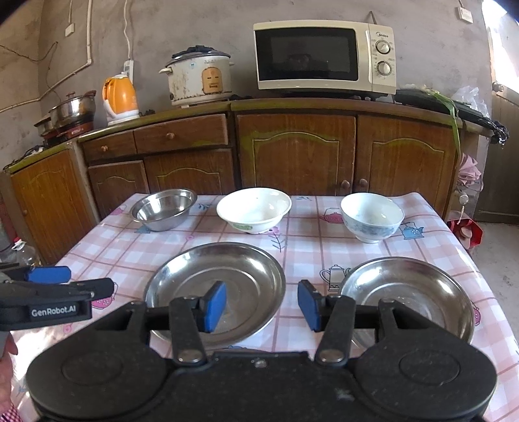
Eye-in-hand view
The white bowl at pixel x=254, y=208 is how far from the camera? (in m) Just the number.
0.553
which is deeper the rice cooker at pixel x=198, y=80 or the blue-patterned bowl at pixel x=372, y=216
rice cooker
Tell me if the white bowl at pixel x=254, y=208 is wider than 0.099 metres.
Yes
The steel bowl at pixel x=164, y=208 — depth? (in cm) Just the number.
59.1
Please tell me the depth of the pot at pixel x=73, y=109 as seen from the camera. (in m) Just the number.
0.870
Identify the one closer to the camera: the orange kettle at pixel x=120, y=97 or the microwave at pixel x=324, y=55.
microwave
